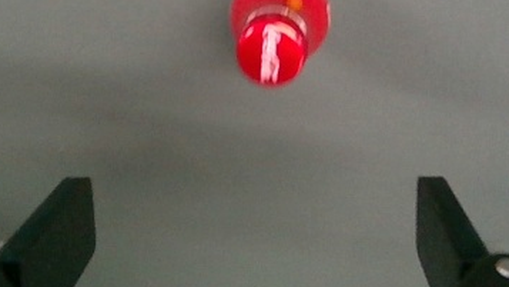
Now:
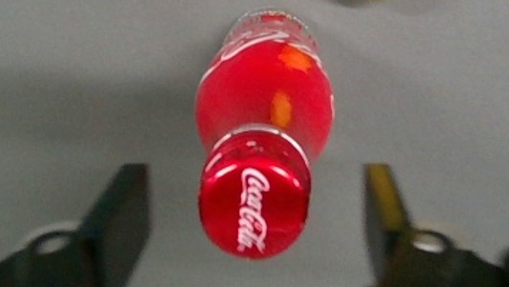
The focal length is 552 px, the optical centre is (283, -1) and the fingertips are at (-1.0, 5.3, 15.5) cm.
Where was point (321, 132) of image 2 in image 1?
[322, 30]
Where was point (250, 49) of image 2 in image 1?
out of view
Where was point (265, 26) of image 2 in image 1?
out of view
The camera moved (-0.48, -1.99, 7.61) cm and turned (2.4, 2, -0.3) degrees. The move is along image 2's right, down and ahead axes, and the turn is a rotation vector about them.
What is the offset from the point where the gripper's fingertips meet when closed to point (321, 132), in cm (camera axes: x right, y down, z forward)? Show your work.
Same point in image 1: (322, 30)
Lens distortion: small
Without the rotation = (322, 30) rotated by (-2.4, -2, 0.3) degrees = (303, 53)
Disparity in y = 53 − 132 = -79 px
Pixels from centre = 53 − (-1) = 54 px
Depth = (focal length × move down − pixels from centre × move ahead) ÷ disparity = (552 × (-1.99) − 54 × 7.61) ÷ (-79) = (-1098.48 − 410.94) ÷ (-79) = -1509.42 ÷ (-79) = 19.1 cm
Right of the camera = (x − centre x) × depth ÷ focal length = (321 − 283) × 19.1 ÷ 552 = 1.3 cm
Down from the camera = (y − centre y) × depth ÷ focal length = (132 − (-1)) × 19.1 ÷ 552 = 4.6 cm
Offset = (right, down, depth) − fingertips = (1.3, 4.6, 19.1) − (-1.0, 5.3, 15.5) = (2.3, -0.7, 3.6) cm
Would closing now pinch that exact spot? no
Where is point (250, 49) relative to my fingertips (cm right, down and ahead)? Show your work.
Same point in image 1: out of view, so can't triangulate
Depth by eye ≈ 19.9 cm
Right of the camera = (x − centre x) × depth ÷ focal length = (250 − 283) × 19.9 ÷ 552 = -1.2 cm
Down from the camera = (y − centre y) × depth ÷ focal length = (49 − (-1)) × 19.9 ÷ 552 = 1.8 cm
Offset = (right, down, depth) − fingertips = (-1.2, 1.8, 19.9) − (-1.0, 5.3, 15.5) = (-0.2, -3.5, 4.4) cm
Would closing now pinch that exact spot? no
